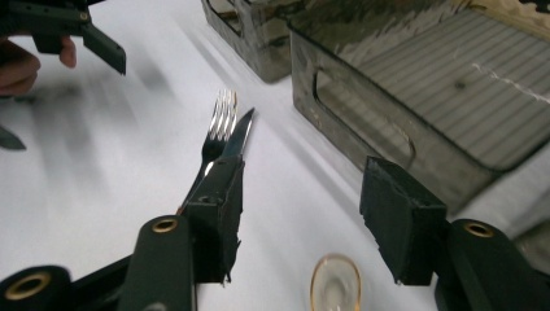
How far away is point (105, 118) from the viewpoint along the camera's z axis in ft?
0.87

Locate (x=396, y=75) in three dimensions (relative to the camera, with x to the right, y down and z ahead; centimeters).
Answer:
(11.2, -7.4, 26.0)

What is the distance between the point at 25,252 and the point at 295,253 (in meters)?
0.19

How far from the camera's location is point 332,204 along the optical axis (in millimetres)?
193

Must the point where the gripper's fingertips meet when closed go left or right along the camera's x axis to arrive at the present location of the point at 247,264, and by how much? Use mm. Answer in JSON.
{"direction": "left", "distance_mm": 26}

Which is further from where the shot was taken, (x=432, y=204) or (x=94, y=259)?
(x=94, y=259)

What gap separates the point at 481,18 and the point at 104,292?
15.52 inches

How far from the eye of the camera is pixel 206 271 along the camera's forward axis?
0.233ft

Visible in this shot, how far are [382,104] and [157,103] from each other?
0.689 ft

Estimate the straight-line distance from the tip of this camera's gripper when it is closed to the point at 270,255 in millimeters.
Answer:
86

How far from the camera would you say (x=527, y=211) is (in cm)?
17.7

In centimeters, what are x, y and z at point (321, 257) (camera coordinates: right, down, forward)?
(2.8, 6.3, 17.3)

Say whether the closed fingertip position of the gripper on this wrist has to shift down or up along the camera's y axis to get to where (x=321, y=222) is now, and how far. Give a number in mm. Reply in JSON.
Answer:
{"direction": "down", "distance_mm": 38}

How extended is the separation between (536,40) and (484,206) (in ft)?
0.68

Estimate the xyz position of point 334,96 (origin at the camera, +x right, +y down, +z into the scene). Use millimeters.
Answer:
(52, -52, 248)

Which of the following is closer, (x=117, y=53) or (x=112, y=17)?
(x=117, y=53)

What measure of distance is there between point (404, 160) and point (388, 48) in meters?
0.17

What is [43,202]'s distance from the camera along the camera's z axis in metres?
0.22

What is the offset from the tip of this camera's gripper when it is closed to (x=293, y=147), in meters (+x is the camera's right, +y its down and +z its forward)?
(0.006, -0.013, 0.111)

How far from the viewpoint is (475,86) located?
9.58 inches

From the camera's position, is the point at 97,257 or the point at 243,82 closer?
the point at 97,257

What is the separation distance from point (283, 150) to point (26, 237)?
0.646ft

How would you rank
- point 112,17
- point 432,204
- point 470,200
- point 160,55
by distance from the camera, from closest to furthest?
point 432,204
point 470,200
point 160,55
point 112,17

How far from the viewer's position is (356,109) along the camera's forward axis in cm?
23.7

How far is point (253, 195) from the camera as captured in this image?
0.20 m

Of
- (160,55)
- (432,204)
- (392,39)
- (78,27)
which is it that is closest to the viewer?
(432,204)

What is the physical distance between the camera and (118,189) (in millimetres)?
217
